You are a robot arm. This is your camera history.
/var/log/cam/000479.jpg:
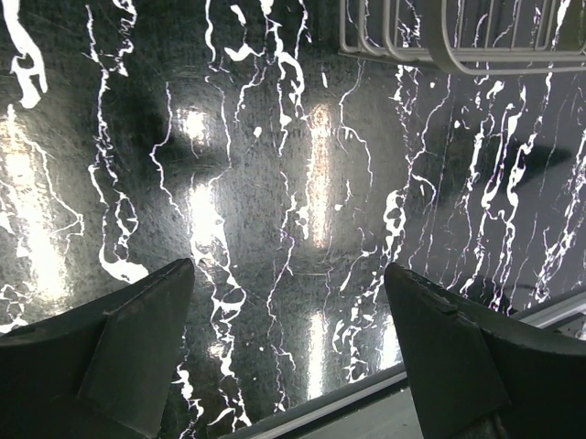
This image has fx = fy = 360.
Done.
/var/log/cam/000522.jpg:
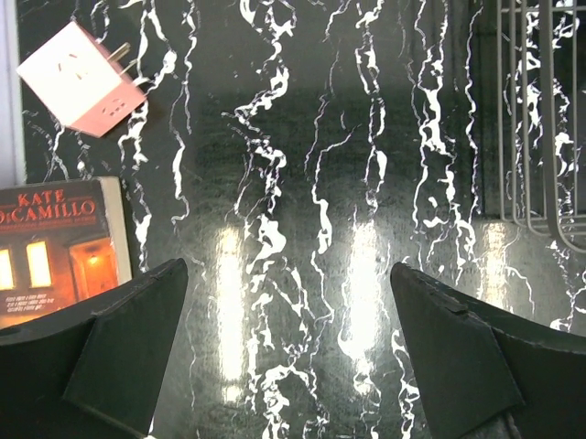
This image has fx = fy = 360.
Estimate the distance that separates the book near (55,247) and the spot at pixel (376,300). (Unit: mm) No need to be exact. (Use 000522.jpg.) 312
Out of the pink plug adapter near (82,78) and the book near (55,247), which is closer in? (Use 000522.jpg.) pink plug adapter
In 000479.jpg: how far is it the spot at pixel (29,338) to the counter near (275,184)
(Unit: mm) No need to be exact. 199
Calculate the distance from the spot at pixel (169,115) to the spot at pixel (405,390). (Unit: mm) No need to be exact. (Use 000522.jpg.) 365
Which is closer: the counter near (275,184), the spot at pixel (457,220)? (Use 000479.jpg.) counter near (275,184)
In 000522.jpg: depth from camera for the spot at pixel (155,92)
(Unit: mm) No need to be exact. 340
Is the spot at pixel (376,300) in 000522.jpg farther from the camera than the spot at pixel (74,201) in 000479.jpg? yep
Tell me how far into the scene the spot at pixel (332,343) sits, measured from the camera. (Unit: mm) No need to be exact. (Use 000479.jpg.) 335
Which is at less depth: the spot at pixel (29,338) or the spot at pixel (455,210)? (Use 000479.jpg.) spot at pixel (29,338)
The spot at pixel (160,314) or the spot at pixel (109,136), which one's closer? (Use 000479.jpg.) spot at pixel (160,314)
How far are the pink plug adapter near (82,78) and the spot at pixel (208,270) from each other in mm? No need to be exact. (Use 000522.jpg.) 196
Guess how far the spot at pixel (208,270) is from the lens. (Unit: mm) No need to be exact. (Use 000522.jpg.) 353
